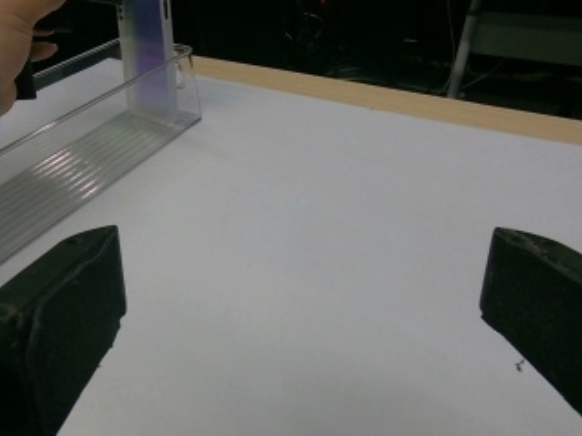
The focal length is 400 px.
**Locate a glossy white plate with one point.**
No glossy white plate in view, so I can't say.

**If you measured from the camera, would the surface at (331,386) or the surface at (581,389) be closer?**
The surface at (581,389)

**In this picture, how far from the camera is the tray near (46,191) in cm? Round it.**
33 centimetres

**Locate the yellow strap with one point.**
There isn't a yellow strap in this view.

